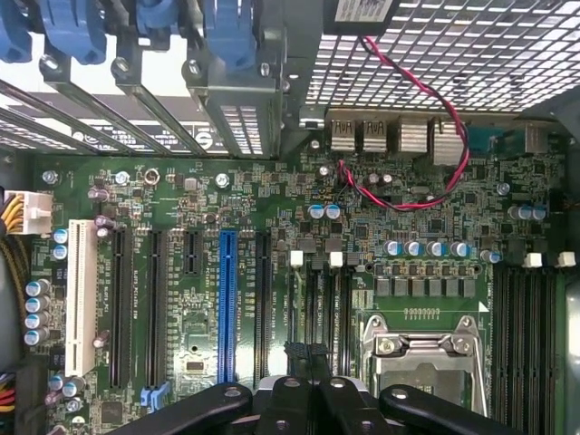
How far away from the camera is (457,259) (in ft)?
0.712

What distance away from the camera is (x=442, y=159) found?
188 mm

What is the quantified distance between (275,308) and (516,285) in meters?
0.145

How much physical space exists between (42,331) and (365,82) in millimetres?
219

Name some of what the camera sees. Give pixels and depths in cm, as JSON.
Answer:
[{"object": "silver processor socket", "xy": [419, 355], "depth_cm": 20.8}]

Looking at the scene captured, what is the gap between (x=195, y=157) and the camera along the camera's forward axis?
21.1 centimetres

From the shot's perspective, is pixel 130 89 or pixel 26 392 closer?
pixel 130 89

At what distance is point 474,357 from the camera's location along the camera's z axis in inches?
8.41

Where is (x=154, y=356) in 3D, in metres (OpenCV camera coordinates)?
(-0.079, 0.079, 0.208)

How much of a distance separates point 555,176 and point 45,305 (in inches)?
12.51

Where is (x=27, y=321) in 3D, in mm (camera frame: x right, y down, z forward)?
(-147, 56, 198)

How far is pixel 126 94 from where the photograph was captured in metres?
0.115

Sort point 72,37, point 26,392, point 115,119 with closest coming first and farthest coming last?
point 72,37 < point 115,119 < point 26,392

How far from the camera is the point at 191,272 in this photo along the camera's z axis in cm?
20.5

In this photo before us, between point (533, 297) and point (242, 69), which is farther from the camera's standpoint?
point (533, 297)

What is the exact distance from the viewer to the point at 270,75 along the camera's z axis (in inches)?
4.10

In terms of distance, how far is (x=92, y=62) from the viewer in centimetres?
10.0

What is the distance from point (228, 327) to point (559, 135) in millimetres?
233
